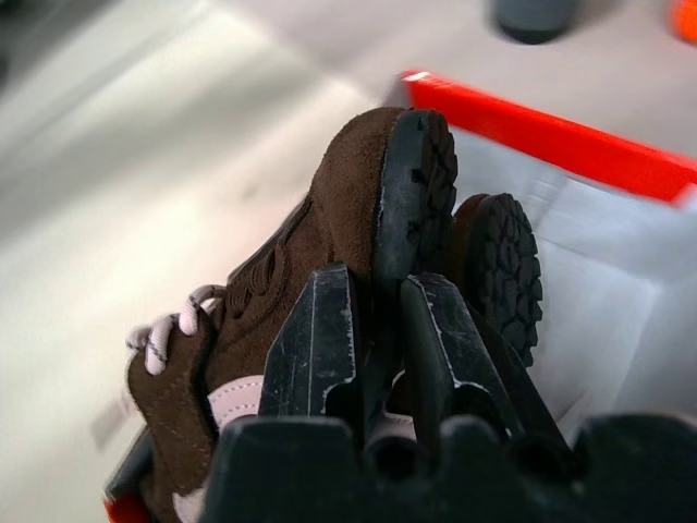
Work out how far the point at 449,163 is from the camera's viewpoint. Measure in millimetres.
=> 123mm
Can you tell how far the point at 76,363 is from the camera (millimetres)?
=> 238mm
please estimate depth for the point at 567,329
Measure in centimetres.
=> 20.5cm
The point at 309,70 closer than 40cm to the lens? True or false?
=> true
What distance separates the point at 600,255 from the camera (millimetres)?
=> 209mm
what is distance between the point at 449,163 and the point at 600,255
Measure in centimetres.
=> 13.1cm
